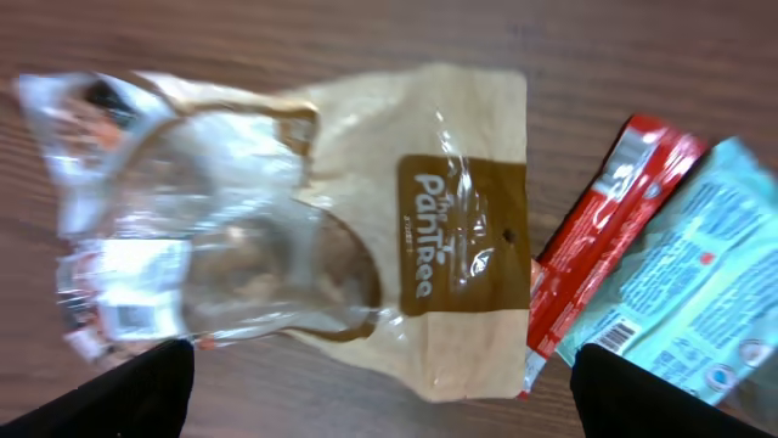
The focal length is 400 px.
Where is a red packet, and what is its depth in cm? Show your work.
Position in the image: (602, 231)
Edges: (567, 215), (620, 255)
Size in pixels = √((620 - 567)² + (255 - 215)²) = 66 px
True size ≈ 3.0 cm
Depth = focal length × true size / size in pixels = 400 × 3.0 / 66 = 18.2 cm
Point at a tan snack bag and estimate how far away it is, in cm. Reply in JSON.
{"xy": [366, 231], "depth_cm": 17.4}
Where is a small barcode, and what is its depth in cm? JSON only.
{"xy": [608, 335], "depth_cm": 19.2}
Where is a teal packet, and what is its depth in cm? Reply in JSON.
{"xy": [694, 280], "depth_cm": 18.1}
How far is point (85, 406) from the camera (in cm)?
6.3
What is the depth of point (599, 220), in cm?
18.9
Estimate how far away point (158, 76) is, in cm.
18.3
